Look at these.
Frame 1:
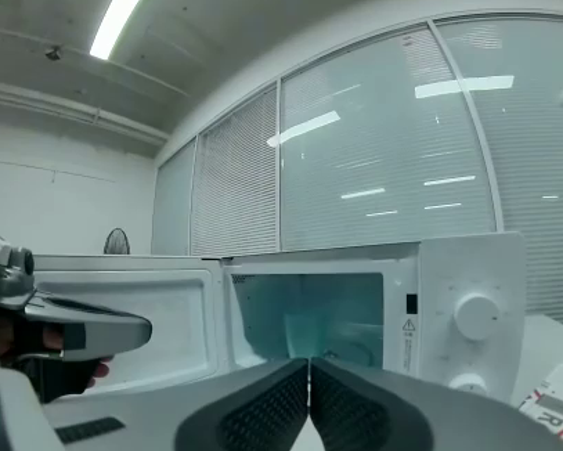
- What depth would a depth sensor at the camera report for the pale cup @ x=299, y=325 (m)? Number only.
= 0.311
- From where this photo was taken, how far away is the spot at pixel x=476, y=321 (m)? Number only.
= 0.113
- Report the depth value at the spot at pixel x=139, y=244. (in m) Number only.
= 2.536
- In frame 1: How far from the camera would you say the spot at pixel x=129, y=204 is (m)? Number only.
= 2.558
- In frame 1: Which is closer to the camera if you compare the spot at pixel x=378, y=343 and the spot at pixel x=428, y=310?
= spot at pixel x=428, y=310
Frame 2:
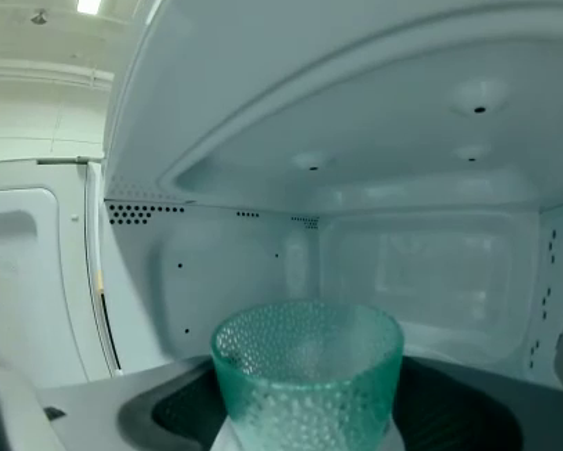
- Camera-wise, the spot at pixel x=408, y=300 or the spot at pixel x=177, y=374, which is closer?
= spot at pixel x=177, y=374
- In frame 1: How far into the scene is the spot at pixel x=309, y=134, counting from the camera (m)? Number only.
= 1.209
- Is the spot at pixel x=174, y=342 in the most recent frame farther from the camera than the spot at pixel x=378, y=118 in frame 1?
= no
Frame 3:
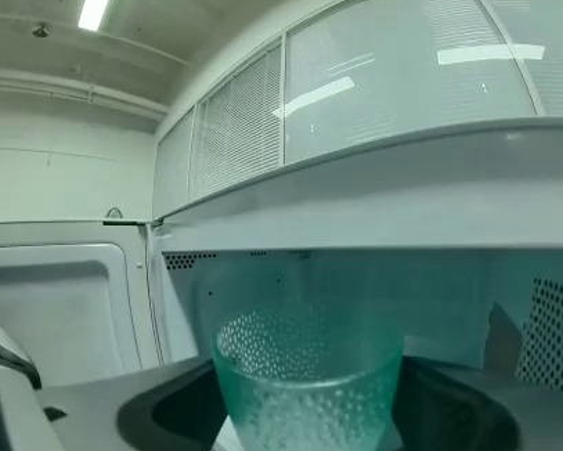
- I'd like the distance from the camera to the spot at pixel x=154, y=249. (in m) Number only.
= 0.196
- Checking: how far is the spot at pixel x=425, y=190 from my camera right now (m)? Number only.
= 0.050
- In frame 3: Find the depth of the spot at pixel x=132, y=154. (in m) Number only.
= 2.482
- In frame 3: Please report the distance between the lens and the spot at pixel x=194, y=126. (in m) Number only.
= 1.856
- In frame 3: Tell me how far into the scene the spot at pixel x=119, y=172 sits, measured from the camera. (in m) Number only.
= 2.360
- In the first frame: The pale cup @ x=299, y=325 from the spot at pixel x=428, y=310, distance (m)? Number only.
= 0.208
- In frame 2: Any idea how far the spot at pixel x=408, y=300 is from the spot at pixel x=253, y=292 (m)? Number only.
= 0.192
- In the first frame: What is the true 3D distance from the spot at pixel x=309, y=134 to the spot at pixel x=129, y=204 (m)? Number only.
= 2.581
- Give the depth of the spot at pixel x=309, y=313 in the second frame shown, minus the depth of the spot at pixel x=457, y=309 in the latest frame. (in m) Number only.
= -0.111
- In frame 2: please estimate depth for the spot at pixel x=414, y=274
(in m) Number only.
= 0.218
